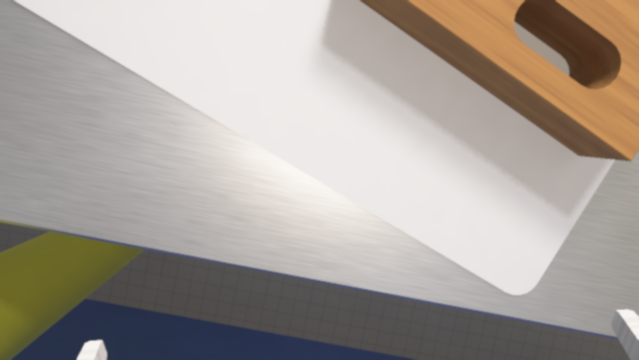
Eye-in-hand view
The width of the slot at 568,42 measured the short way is 2.5 centimeters.
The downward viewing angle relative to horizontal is 84 deg.
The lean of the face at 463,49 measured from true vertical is 0 deg.
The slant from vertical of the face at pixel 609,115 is 90 deg.
